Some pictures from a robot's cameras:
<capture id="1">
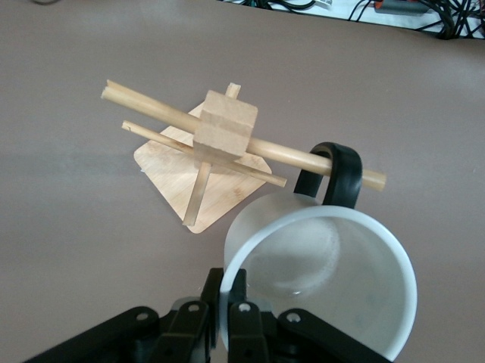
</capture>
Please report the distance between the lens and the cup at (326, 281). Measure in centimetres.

roughly 19.4 centimetres

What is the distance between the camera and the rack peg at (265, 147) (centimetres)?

roughly 16.9 centimetres

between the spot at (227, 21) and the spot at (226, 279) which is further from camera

the spot at (227, 21)

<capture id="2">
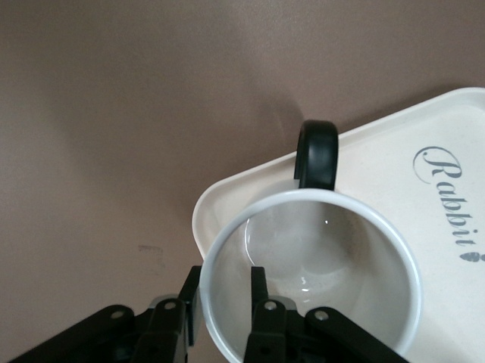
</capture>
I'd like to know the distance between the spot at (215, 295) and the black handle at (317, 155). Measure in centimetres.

roughly 8.3 centimetres

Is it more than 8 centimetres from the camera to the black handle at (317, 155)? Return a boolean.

true

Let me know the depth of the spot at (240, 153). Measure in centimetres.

roughly 20.9 centimetres

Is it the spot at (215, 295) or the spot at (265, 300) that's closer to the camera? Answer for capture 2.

the spot at (265, 300)

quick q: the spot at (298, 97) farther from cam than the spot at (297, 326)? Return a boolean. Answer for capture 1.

true

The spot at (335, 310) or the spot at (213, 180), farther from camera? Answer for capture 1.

the spot at (213, 180)

